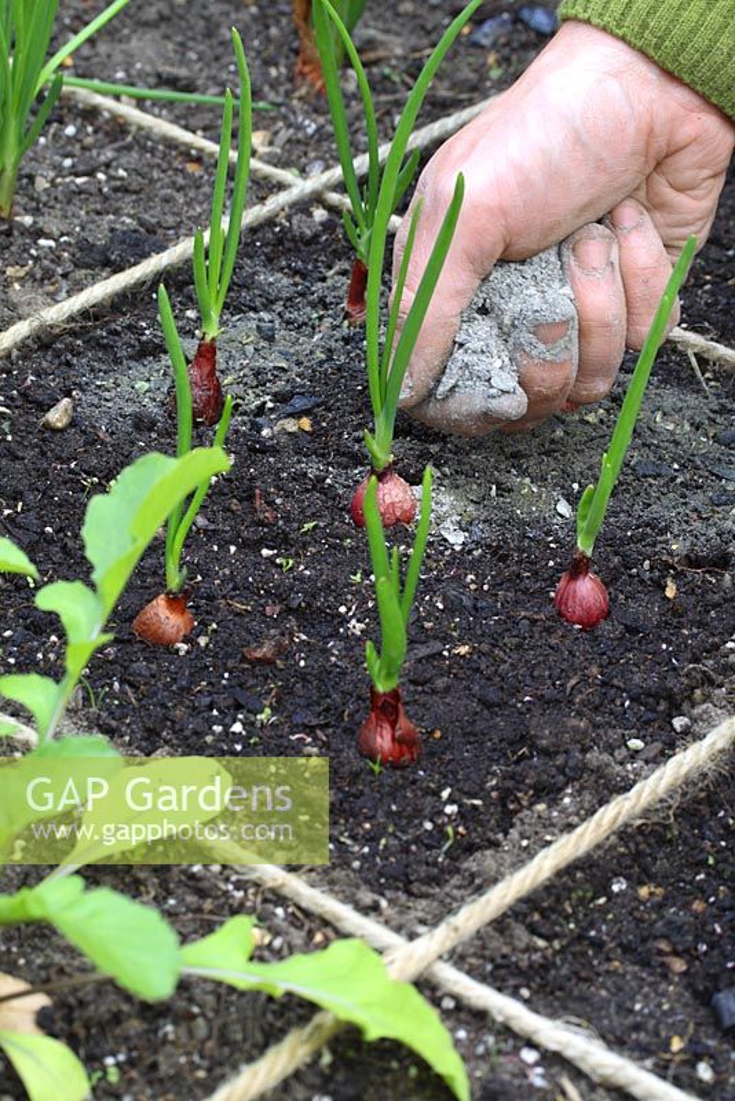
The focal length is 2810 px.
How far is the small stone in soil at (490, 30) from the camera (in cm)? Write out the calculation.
Opposite edges: (474, 45), (509, 14)
Actual size ≈ 2.3 cm
Size in pixels = √((509 − 474)² + (45 − 14)²) = 47 px
Distance from the camera = focal length × actual size / size in pixels = 2810 × 2.3 / 47 = 137.5 cm
